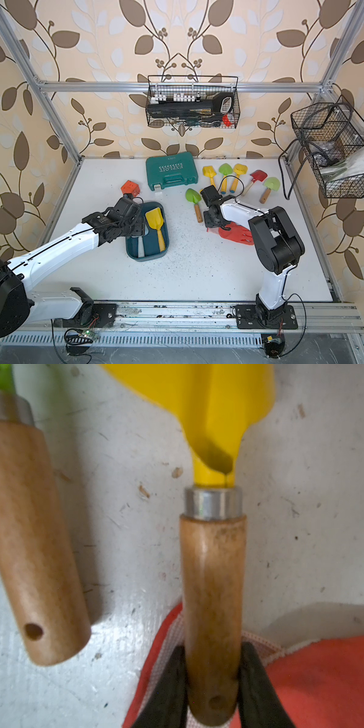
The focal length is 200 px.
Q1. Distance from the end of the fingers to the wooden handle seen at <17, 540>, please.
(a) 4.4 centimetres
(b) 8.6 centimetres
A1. b

